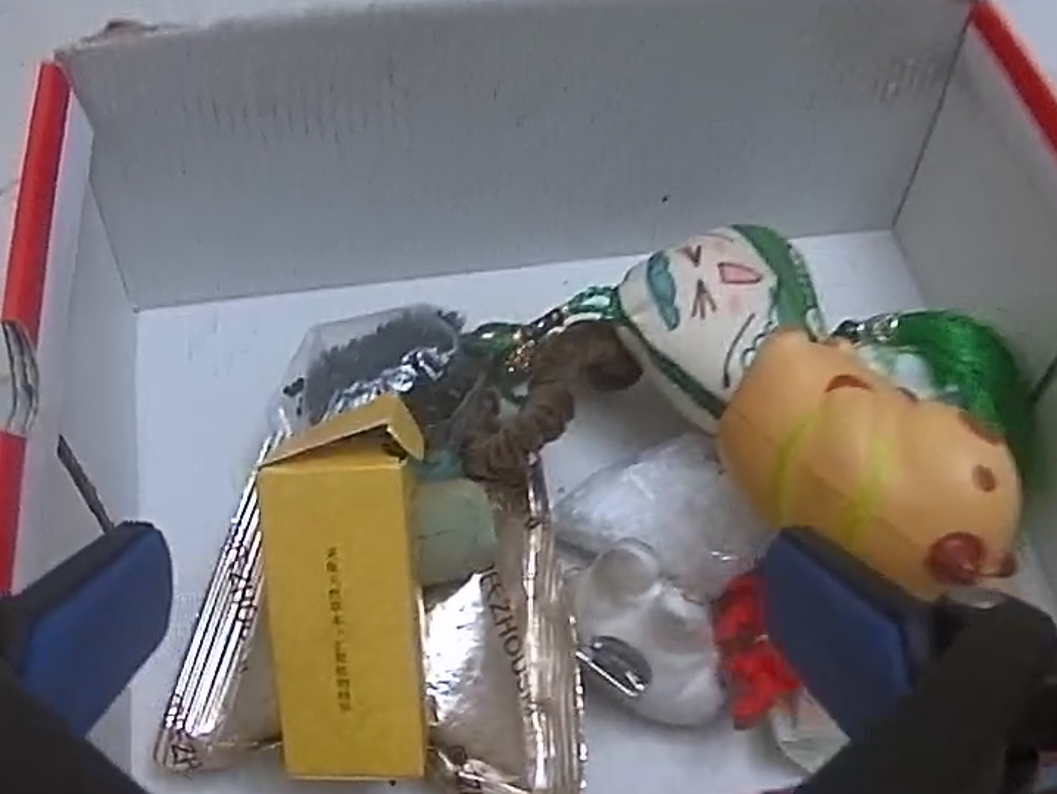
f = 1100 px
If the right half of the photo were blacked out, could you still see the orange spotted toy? No
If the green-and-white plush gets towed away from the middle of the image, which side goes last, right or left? Left
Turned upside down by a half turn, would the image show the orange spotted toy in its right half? No
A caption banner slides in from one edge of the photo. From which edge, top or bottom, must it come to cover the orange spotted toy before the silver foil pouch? Top
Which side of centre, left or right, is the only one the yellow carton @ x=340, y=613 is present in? Left
